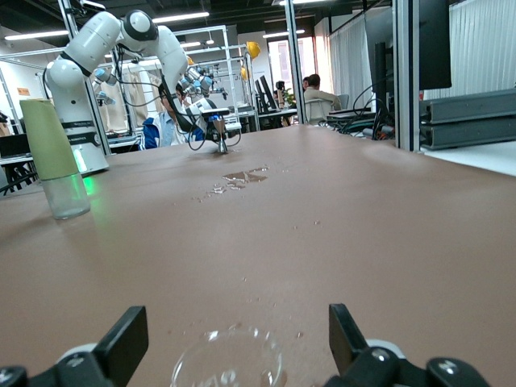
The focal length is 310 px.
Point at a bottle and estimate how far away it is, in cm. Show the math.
Pixel: (51, 149)
Edge pixels: (32, 99), (74, 216)
Apparent size = sqrt((74 - 32)**2 + (216 - 99)**2) = 124 px
Actual size ~ 23.2 cm
Depth = focal length * actual size / apparent size = 310 * 23.2 / 124 = 58.0 cm
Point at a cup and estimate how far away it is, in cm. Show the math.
Pixel: (234, 358)
Edge pixels: (181, 357), (281, 357)
Apparent size = 281 - 181 = 100 px
Actual size ~ 7.5 cm
Depth = focal length * actual size / apparent size = 310 * 7.5 / 100 = 23.2 cm
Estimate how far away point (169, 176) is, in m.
0.918
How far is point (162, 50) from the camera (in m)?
1.201
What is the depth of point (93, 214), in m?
0.636
